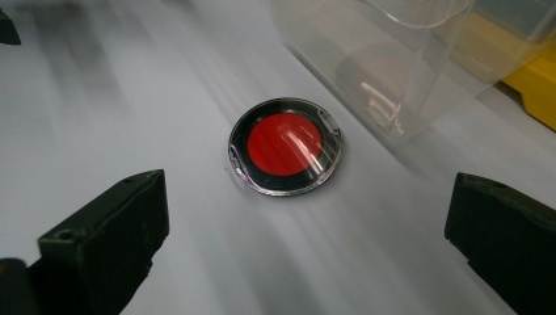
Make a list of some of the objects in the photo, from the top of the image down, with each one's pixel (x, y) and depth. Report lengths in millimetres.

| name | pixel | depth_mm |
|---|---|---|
| yellow plastic object | [535, 82] | 148 |
| round red black case | [281, 146] | 156 |

